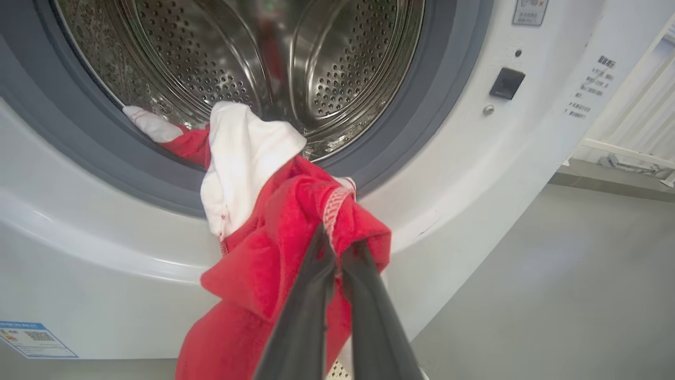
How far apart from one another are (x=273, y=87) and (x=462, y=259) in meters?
0.439

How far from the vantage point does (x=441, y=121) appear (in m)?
0.216

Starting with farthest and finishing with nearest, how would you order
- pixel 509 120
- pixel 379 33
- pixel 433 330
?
pixel 433 330, pixel 379 33, pixel 509 120

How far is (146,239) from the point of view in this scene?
0.792 ft

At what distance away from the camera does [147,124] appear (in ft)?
0.785

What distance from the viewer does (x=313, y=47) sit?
454 mm

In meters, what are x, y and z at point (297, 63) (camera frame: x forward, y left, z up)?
(0.470, 0.076, 0.259)

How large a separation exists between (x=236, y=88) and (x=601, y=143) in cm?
189.8

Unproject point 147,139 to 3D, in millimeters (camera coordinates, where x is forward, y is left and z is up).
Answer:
(234, 178, 60)

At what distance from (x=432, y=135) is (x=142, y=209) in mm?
266

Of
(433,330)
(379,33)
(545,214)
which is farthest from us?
(545,214)

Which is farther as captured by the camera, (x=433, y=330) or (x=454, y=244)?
(x=433, y=330)

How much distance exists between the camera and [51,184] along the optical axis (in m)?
0.193

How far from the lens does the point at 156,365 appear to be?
0.387m

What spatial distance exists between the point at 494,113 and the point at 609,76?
0.295ft

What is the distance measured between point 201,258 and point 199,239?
2.5cm

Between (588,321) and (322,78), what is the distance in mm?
912

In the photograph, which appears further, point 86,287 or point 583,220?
point 583,220

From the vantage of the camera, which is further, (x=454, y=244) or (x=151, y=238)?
(x=454, y=244)

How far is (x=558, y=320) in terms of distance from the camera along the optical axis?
2.116 feet

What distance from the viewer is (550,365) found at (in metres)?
0.537

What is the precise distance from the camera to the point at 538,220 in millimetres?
1030

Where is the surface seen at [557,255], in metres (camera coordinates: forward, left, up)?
(0.868, -0.756, -0.178)
